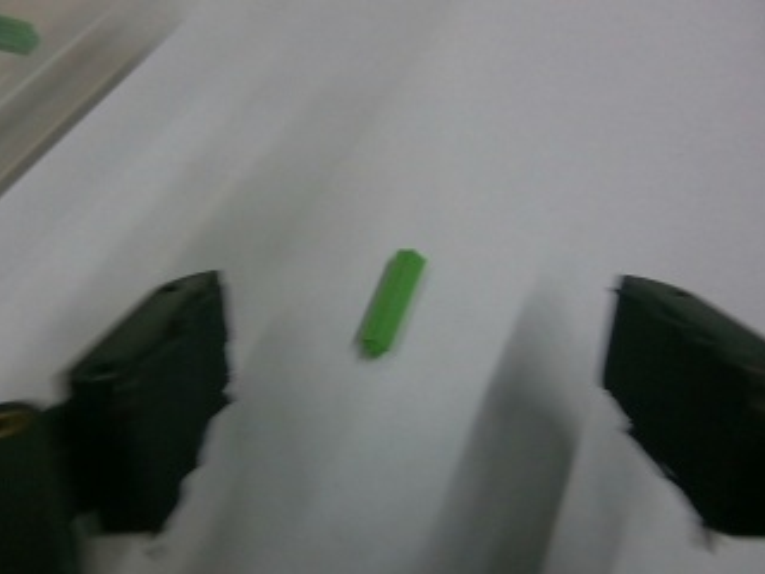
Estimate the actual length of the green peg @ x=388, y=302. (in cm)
2.7
